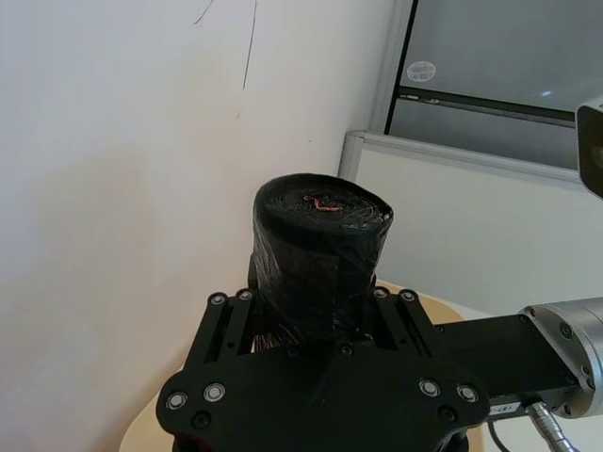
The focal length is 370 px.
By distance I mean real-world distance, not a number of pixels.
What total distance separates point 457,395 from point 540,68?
3.622ft

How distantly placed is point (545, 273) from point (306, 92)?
0.63 m

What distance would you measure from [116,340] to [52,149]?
0.14m

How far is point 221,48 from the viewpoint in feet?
0.95

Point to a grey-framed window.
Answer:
(498, 76)

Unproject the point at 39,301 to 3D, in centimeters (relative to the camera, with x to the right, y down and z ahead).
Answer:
(-13.8, 3.9, 19.4)

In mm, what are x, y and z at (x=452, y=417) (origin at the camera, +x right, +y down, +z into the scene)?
(45, 56, 109)

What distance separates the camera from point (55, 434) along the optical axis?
0.744 ft

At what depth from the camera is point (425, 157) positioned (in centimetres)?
75.9

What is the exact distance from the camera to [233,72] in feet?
1.03

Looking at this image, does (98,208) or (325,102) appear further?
(325,102)

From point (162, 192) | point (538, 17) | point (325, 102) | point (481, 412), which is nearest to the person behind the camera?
point (481, 412)

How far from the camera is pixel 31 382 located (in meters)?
0.20

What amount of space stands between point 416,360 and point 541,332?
0.332 feet

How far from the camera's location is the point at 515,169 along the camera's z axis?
71.5 centimetres

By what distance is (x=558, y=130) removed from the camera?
98.5cm

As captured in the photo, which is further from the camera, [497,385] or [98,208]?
[98,208]

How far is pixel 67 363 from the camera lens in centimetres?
22.2
